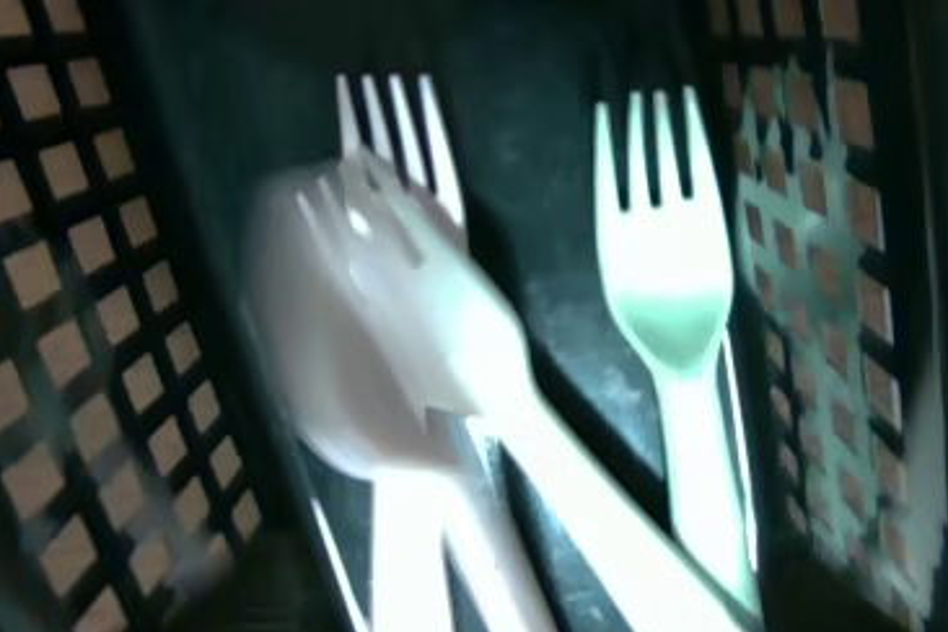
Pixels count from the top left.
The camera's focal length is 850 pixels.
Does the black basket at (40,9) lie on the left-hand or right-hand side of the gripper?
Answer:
Left, that's it.
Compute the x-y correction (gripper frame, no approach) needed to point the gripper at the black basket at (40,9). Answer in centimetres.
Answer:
Move 7.1 centimetres to the left and 5.4 centimetres up.
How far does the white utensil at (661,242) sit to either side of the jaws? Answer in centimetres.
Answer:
That's 2.8 centimetres to the right.
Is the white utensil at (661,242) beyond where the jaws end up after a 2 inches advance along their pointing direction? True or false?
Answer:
True.
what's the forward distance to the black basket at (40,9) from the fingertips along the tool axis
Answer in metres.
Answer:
Around 0.058 metres to go.
